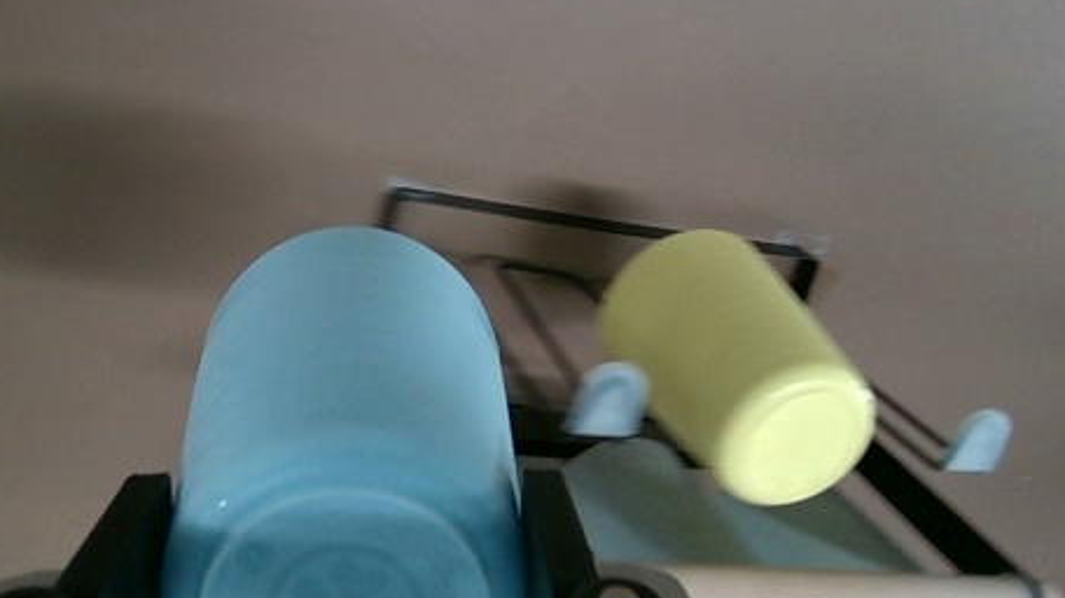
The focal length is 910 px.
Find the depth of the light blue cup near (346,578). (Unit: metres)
Depth: 0.128 m.

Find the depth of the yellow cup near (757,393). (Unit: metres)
Depth: 0.295 m.

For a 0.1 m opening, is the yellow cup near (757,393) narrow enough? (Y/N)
Y

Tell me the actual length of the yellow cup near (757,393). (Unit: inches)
around 4.1 in

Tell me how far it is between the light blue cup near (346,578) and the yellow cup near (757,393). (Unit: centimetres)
The distance is about 20.9 cm.

